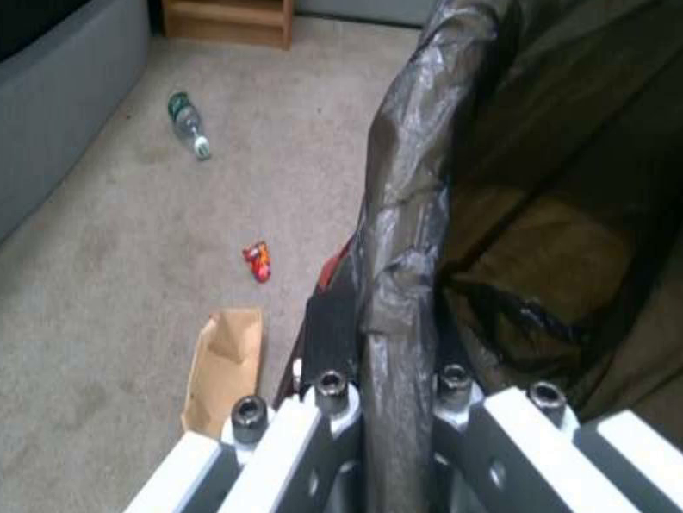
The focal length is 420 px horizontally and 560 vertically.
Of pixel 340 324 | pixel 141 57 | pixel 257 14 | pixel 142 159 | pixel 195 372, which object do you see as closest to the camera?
pixel 340 324

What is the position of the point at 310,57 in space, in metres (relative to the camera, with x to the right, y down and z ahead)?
(-0.101, -0.472, 1.352)

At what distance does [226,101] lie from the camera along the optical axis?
110.0cm

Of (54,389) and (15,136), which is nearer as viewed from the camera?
(54,389)

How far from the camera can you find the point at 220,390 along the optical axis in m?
0.534

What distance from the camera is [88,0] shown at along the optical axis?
2.934 ft

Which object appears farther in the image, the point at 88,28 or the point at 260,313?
the point at 88,28

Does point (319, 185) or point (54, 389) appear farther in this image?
point (319, 185)

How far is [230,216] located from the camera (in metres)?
0.813

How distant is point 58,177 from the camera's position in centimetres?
81.2

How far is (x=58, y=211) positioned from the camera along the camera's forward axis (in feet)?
2.512

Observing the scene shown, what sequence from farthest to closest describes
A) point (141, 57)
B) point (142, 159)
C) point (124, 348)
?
1. point (141, 57)
2. point (142, 159)
3. point (124, 348)

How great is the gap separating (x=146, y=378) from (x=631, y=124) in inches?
22.27

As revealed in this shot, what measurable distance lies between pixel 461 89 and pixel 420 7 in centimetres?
164.6

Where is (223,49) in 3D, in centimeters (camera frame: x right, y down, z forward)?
(-36.7, -47.9, 131.2)

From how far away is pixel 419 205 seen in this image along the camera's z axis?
4.56 inches

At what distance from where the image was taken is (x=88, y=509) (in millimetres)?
447

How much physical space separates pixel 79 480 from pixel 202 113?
2.434ft

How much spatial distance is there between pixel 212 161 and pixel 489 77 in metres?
0.860

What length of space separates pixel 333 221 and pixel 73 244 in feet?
1.520

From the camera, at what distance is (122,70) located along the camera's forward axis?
3.347ft

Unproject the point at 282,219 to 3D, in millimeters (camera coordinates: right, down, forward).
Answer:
(-116, -53, 819)

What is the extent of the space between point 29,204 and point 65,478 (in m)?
0.461
